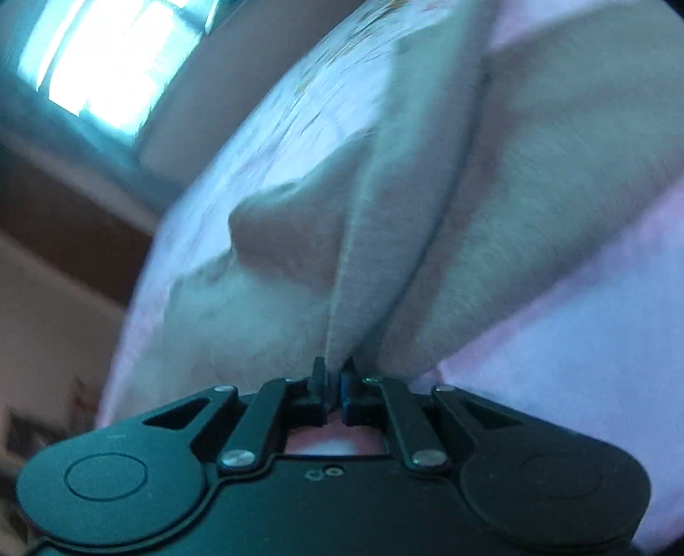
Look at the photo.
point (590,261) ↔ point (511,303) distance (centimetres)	3.5
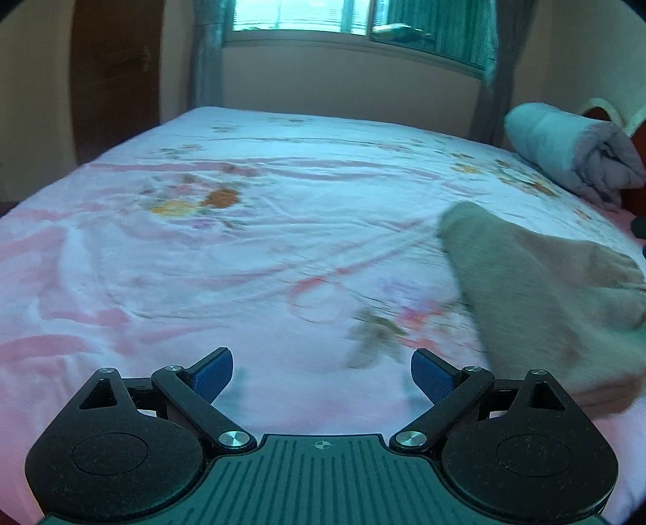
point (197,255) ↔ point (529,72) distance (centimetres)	219.5
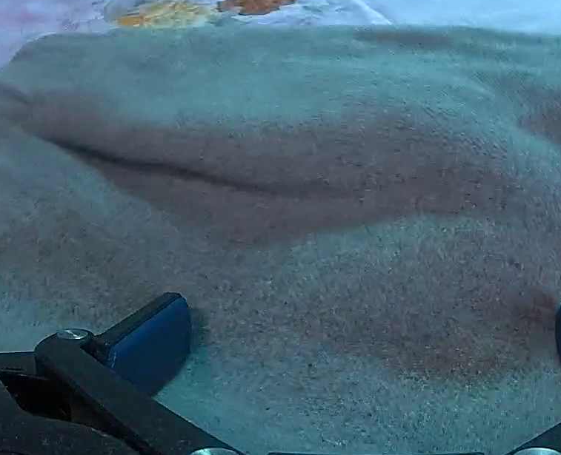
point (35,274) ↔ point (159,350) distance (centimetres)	6.2
